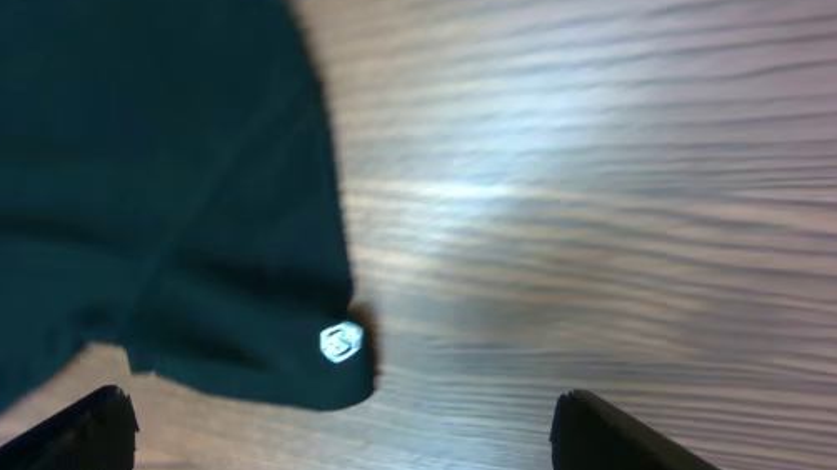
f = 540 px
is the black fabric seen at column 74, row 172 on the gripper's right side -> no
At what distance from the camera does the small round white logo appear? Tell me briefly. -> Approximately 25.9 cm.
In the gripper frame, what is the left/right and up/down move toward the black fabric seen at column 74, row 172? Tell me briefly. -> You'd move 15.9 cm left and 3.5 cm down.
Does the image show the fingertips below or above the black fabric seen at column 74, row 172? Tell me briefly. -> In the image, the fingertips are below the black fabric seen at column 74, row 172.
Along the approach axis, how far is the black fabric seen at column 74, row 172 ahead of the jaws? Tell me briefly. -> Looks like 22.7 cm.
